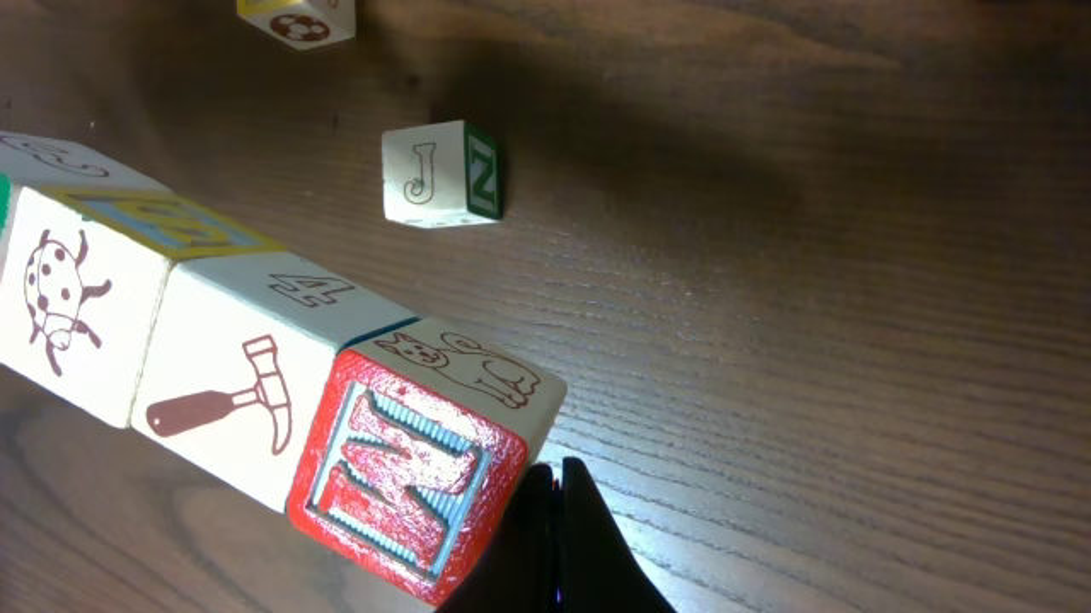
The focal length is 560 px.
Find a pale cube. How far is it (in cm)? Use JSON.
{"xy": [440, 159], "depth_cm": 17.3}
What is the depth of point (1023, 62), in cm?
15.3
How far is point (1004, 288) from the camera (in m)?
0.16
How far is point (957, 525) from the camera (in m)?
0.16
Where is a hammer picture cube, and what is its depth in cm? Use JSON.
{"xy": [259, 320], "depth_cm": 9.0}
